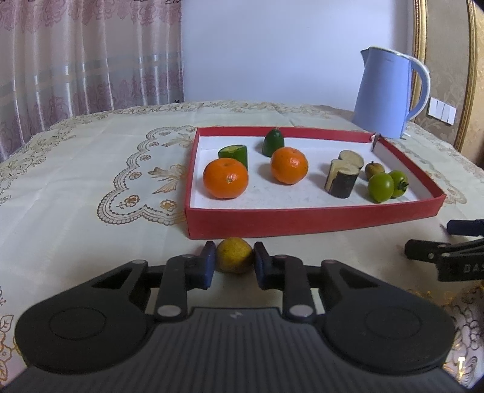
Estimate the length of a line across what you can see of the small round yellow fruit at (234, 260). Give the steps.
Real size ≈ 2.5 cm
Endpoints: (234, 237), (234, 274)
Apparent size = 274 - 237 = 37 px
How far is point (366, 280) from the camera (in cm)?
7.3
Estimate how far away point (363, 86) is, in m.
0.466
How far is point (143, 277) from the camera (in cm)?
8.5
